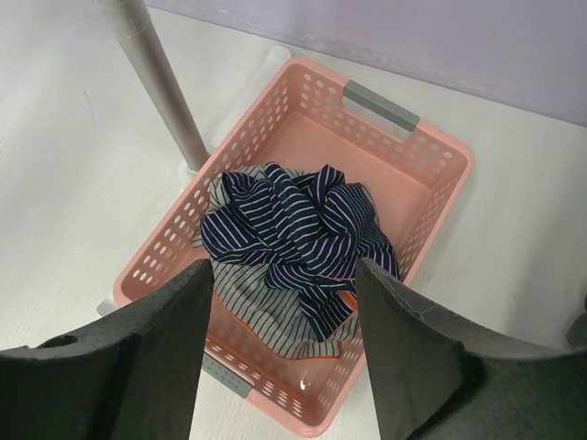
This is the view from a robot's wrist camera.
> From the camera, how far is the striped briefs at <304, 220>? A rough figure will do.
~29 centimeters.
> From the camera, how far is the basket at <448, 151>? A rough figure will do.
~38 centimeters.
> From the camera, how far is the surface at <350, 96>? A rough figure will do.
~40 centimeters.
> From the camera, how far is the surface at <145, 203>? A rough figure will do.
~44 centimeters.
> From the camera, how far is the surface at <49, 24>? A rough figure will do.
~51 centimeters.
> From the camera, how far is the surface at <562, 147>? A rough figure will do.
~47 centimeters.
